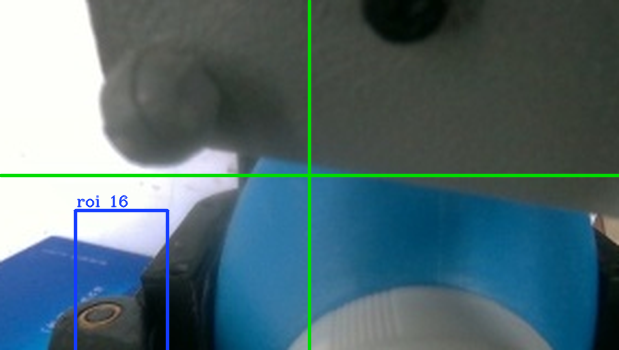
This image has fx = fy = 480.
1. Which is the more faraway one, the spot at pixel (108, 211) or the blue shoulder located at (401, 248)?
The spot at pixel (108, 211)
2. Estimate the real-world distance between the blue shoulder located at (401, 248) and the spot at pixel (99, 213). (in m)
0.342 meters
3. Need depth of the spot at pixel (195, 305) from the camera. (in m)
0.076 meters
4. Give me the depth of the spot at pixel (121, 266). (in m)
0.336 meters
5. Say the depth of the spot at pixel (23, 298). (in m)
0.278 meters
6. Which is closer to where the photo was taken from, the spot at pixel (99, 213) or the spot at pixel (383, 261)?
The spot at pixel (383, 261)
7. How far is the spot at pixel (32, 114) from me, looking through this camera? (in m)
0.350 meters
